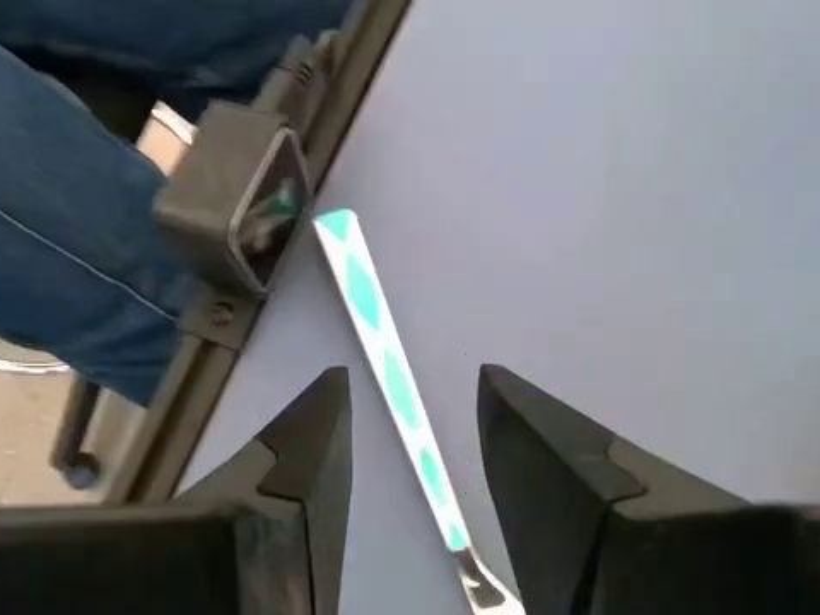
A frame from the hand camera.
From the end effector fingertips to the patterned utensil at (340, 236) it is 11 cm.
